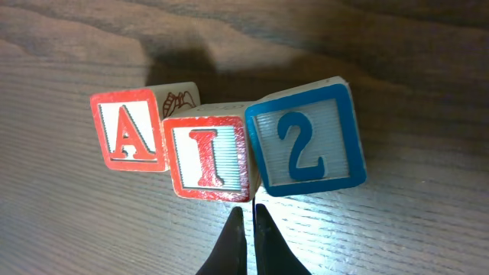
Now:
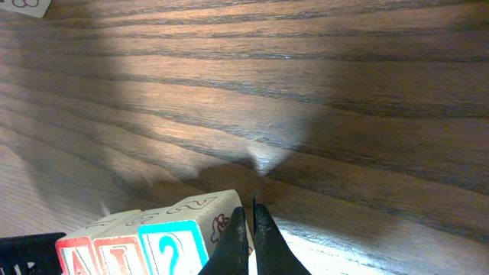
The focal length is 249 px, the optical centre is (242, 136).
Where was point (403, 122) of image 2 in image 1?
out of view
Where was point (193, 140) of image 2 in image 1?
out of view
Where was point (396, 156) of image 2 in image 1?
out of view
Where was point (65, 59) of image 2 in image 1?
out of view
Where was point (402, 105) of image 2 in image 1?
out of view
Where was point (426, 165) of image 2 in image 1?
out of view
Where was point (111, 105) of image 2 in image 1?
out of view
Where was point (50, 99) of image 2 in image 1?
out of view
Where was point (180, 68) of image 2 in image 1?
out of view
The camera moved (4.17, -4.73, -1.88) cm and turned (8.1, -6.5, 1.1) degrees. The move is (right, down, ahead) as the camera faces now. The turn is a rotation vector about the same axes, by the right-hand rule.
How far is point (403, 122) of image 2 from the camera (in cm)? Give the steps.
Match in image 1: out of view, so can't triangulate
Estimated depth ≈ 7.8 cm
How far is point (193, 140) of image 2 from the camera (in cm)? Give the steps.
Match in image 1: out of view, so can't triangulate
Estimated depth ≈ 11.3 cm
